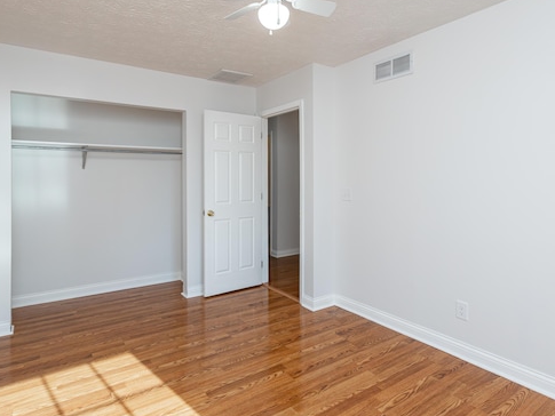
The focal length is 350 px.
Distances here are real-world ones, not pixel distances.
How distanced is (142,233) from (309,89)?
262 centimetres

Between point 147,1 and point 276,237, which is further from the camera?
point 276,237

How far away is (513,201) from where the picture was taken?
241 centimetres

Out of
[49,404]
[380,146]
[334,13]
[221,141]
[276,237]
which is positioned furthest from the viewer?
[276,237]

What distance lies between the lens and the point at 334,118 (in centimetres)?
368

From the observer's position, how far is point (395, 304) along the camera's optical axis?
3204mm

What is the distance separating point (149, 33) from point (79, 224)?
2.31 m

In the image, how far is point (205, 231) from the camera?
3908 millimetres

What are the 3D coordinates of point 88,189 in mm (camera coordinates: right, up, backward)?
(-2153, 217, -3924)

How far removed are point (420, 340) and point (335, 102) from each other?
2352 millimetres

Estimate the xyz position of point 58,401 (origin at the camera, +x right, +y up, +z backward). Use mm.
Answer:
(-1309, -1157, -2100)

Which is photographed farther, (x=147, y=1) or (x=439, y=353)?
(x=439, y=353)

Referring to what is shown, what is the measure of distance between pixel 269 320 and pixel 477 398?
1.71 metres

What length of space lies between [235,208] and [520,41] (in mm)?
2936

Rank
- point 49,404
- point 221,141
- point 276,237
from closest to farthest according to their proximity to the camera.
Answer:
point 49,404
point 221,141
point 276,237

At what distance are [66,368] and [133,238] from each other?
6.45 ft

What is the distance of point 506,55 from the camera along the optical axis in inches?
94.1

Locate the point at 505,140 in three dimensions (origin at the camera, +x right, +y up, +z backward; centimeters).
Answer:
(152, 46, -242)

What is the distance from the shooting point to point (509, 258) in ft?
8.03

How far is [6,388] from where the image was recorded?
2.21 m

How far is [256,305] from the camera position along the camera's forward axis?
3746 mm

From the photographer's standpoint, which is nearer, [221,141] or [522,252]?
[522,252]

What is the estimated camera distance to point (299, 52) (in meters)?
3.19
